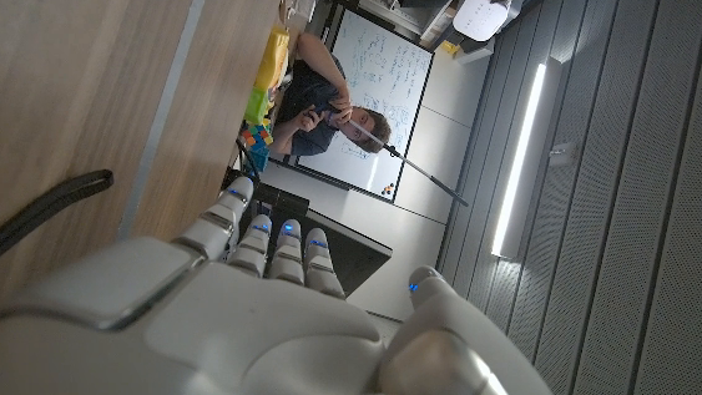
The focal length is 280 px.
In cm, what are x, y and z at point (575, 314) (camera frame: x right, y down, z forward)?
(109.1, 53.1, 135.1)

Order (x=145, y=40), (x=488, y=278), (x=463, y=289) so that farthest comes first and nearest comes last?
(x=463, y=289)
(x=488, y=278)
(x=145, y=40)

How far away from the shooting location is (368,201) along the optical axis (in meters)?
2.464

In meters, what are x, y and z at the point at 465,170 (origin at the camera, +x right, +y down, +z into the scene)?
(1.067, -0.229, 2.633)

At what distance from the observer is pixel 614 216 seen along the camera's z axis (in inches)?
53.08

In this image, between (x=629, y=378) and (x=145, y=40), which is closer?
(x=145, y=40)

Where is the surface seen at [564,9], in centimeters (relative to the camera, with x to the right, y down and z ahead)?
(151.7, -123.3, 210.1)

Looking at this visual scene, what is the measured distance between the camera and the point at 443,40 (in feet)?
7.973

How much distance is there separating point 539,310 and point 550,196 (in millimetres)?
630

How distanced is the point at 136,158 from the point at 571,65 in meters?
2.422

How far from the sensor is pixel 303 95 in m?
1.454

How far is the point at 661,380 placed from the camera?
101.1cm

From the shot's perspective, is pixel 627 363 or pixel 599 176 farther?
pixel 599 176

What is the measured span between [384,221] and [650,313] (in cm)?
165.7

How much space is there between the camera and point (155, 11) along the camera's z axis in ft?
0.616

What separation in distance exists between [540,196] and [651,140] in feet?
1.764

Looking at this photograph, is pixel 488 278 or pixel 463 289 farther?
pixel 463 289

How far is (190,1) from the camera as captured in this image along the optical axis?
0.227 metres

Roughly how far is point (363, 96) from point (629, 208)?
1.655 m

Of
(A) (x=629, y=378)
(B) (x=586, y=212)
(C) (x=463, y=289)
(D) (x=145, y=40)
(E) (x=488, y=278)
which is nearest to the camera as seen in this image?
(D) (x=145, y=40)

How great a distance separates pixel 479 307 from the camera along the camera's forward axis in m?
1.937

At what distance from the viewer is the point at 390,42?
2263 millimetres

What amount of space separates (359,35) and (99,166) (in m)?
2.326
